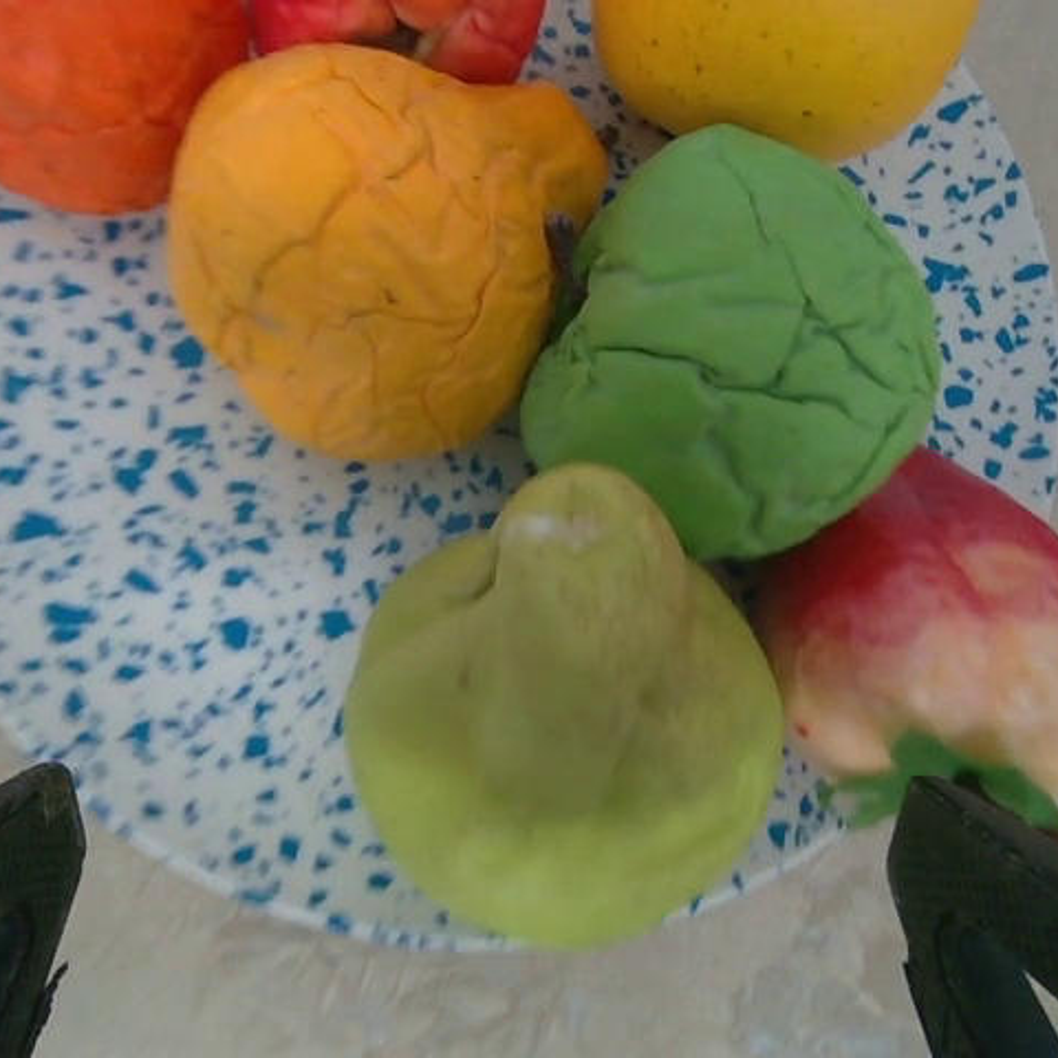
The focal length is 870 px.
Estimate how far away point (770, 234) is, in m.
0.12
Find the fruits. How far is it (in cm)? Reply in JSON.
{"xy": [375, 243], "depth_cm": 12.5}
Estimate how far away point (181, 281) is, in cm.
14.2
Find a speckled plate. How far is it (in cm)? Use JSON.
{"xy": [67, 552], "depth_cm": 17.2}
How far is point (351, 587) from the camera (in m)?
0.18
